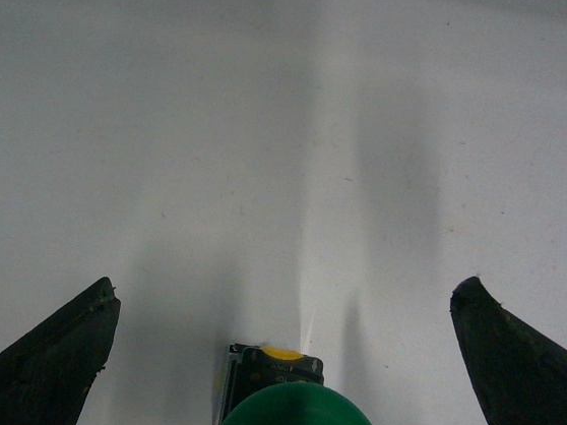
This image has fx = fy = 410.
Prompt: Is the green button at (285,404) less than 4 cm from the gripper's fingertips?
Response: yes

